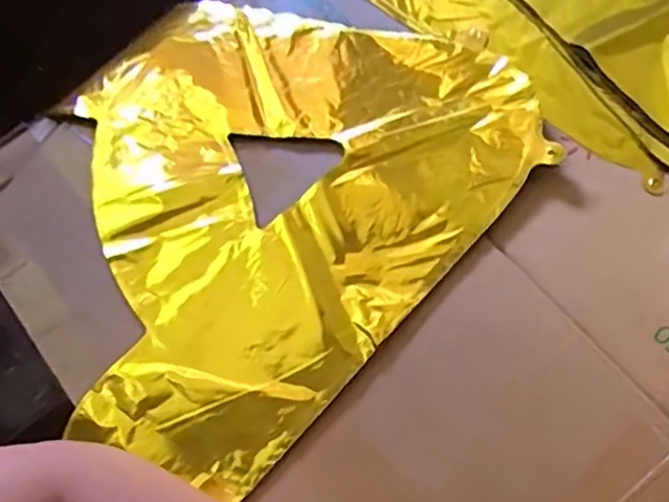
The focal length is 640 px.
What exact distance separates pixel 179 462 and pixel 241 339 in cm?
7.8

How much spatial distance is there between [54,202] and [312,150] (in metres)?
0.227

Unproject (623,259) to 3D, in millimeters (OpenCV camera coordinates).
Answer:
(174, 5, 372)

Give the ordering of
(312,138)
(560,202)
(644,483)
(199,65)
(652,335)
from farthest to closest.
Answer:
(199,65) > (312,138) > (560,202) > (652,335) > (644,483)

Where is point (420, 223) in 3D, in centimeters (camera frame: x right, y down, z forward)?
(5.4, -1.6, 39.8)

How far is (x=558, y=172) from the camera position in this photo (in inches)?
15.79

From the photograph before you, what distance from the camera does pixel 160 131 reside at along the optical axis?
0.471 metres

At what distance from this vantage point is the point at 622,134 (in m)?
0.412

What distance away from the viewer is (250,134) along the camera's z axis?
45.5 centimetres

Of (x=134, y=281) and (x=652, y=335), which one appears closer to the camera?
(x=652, y=335)

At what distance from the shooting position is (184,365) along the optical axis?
0.381 metres

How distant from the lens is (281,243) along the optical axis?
40.6 cm

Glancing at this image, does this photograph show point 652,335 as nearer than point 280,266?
Yes

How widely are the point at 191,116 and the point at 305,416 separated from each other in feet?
0.767

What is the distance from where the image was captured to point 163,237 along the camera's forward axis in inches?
16.64

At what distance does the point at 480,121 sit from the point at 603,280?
0.131 meters

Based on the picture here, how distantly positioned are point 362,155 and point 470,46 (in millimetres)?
115

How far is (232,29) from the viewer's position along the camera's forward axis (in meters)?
0.495

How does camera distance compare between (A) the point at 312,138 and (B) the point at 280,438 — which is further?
(A) the point at 312,138

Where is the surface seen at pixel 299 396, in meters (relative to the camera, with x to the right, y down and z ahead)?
(-0.020, 0.084, 0.362)

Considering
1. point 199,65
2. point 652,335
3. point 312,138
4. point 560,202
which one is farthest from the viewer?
point 199,65

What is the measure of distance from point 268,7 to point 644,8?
27.4 centimetres

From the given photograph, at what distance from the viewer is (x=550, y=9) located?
47.0 cm
